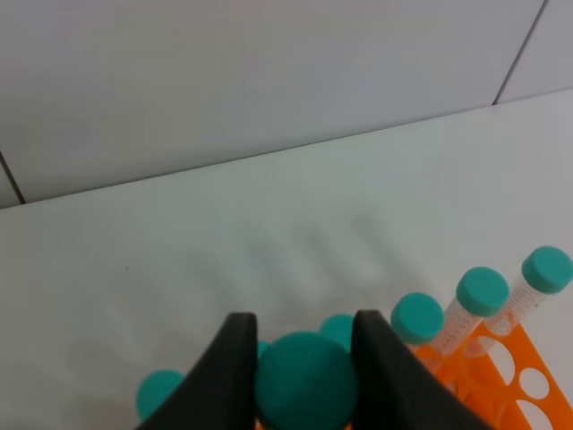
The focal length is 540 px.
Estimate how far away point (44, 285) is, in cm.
34.6
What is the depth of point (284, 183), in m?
0.416
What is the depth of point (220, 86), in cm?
37.0
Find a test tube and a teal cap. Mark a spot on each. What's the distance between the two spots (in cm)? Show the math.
Test tube: pixel (482, 291), depth ~ 24.4 cm
Teal cap: pixel (548, 269), depth ~ 25.4 cm
Gap in the image plane ~ 3.5 cm
Depth gap = 25.4 - 24.4 = 1.0 cm
Distance = sqrt(gap in the image plane**2 + depth gap**2) = sqrt(3.5**2 + 1.0**2) = 3.6 cm
